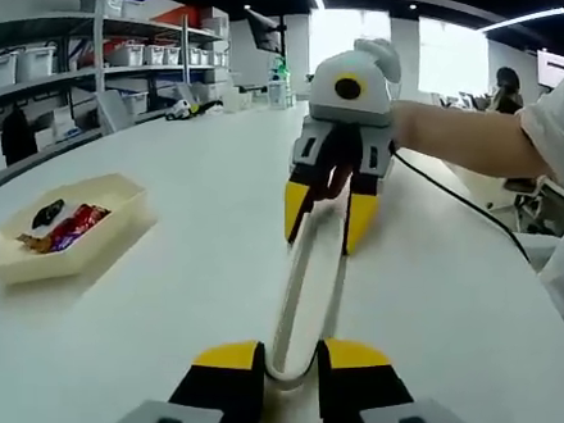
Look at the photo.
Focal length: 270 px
Any idea how far the surface at (426, 41) is from the surface at (321, 287)? Use m.
Answer: 6.036 metres
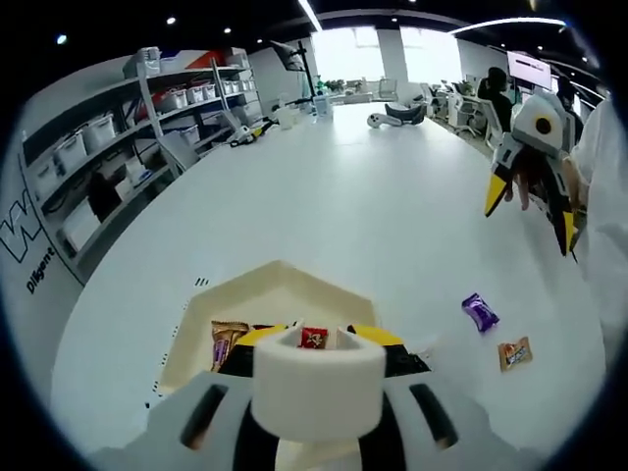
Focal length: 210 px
Any idea how far the surface at (350, 226) is from the surface at (360, 198)? Use m.
Answer: 0.072 metres
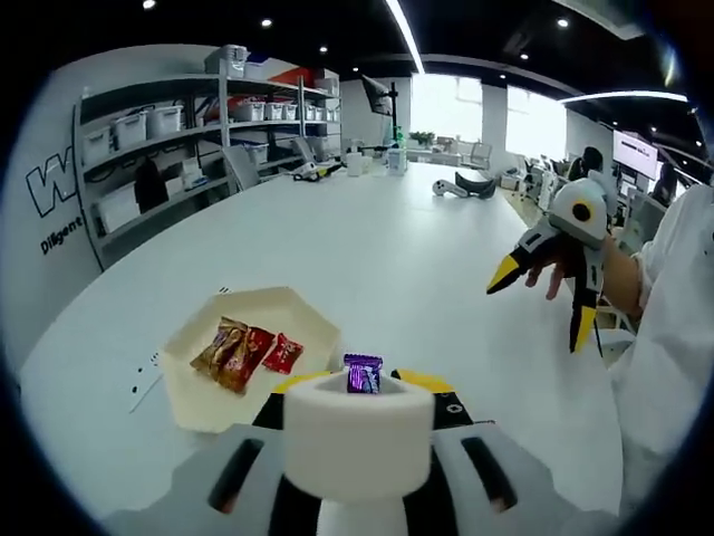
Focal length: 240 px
Any idea how far the surface at (204, 199) is from the surface at (447, 170)? Use m.
Answer: 2.439 metres
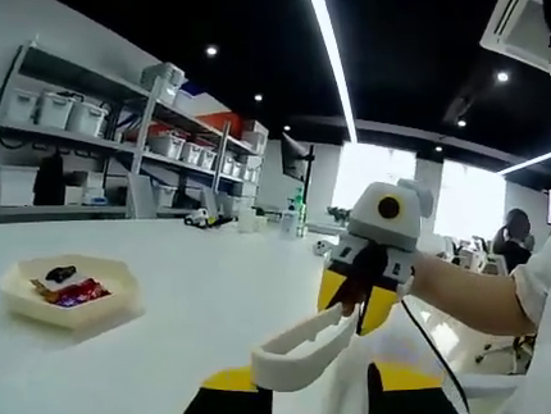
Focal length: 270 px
Any idea how far the surface at (492, 90) is from the surface at (435, 50)? Use m.
Answer: 1.044 metres
